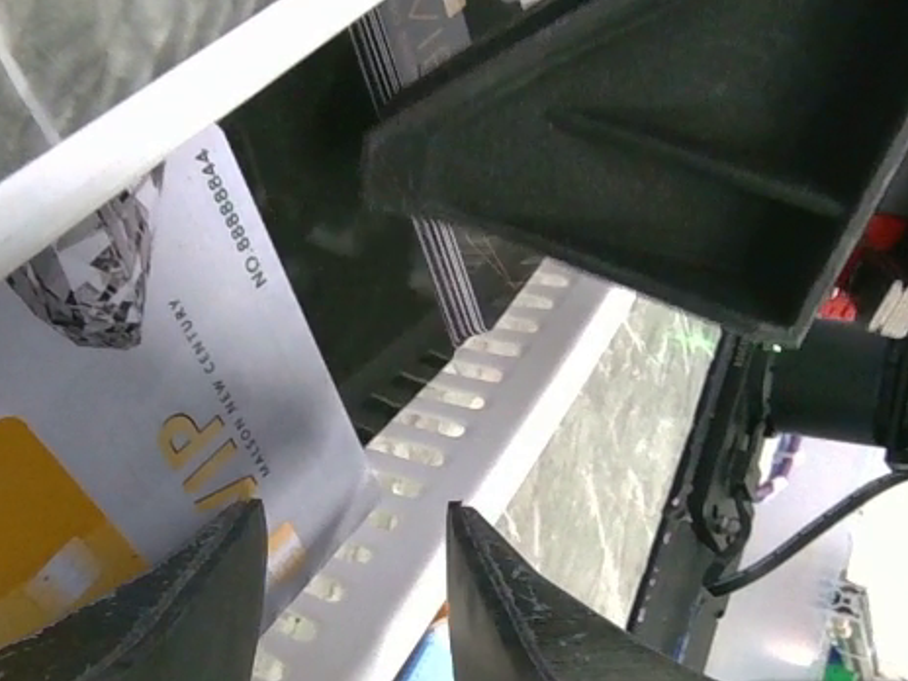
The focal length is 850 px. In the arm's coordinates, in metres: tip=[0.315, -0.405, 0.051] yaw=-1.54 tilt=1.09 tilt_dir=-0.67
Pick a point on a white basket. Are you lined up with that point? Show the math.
White basket: pixel (458, 445)
Where the gripper would land if lowered vertically: (281, 503)
Offset right in the image ≈ 0.043 m
Offset up in the image ≈ 0.007 m
Image right, in the arm's axes = (cos(yaw), sin(yaw)) = (cos(-1.54), sin(-1.54)) = (0.031, -1.000)
Image up, in the arm's axes = (-sin(yaw), cos(yaw)) = (1.000, 0.031)
Move = offset right × image right + offset up × image up = 0.043 × (0.031, -1.000) + 0.007 × (1.000, 0.031) = (0.008, -0.043) m
Goal = tip + move = (0.315, -0.405) + (0.008, -0.043) = (0.323, -0.448) m
Length of the move = √(0.008² + (-0.043)²) = 0.044 m
Lined up (within 0.02 m)? 0.044 ≥ 0.02, so no
